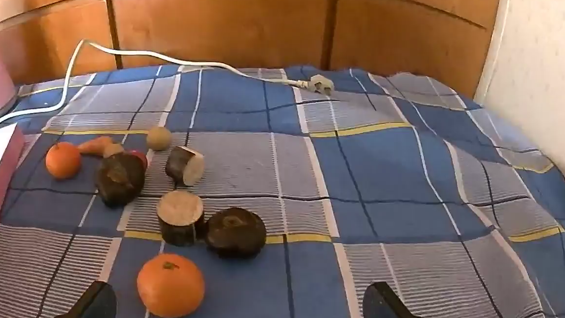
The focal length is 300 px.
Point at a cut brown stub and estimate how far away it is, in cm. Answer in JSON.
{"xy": [181, 211], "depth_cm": 21.1}
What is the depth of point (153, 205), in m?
0.25
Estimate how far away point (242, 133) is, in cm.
33.3
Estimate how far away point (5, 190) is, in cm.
24.4
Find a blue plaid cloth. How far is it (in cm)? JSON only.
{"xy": [393, 180], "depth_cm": 27.8}
